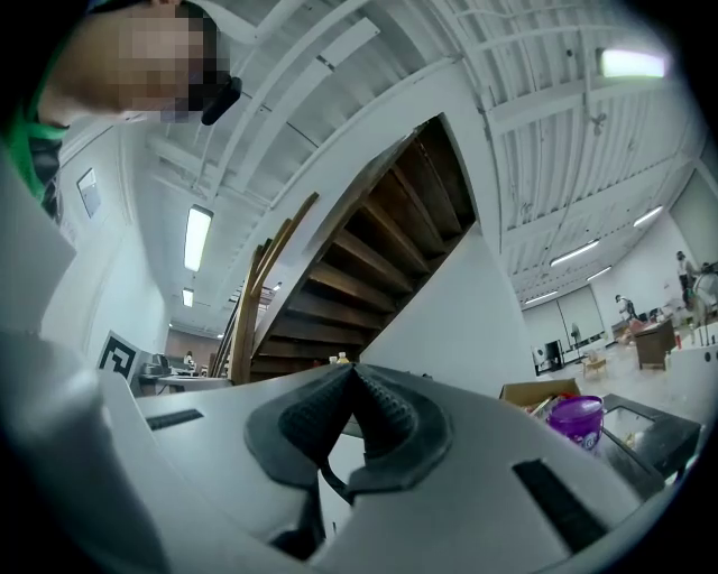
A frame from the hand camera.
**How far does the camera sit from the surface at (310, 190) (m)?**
1.12 m

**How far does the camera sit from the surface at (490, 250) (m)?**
1.49 m

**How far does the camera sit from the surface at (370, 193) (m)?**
1.04 m

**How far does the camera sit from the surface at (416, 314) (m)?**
1.77 m

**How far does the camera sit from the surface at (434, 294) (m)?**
1.71 m

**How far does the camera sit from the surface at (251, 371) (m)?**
1.31 m

